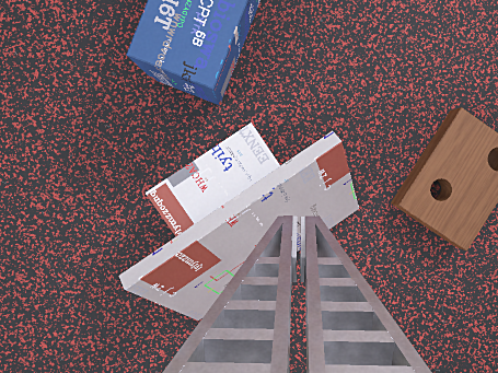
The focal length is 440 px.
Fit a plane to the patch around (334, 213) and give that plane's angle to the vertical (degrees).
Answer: 35
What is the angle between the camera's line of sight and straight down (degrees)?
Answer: 3
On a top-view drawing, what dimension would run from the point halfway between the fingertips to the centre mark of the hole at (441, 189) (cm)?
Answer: 13.1
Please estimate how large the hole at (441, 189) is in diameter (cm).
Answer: 1.7
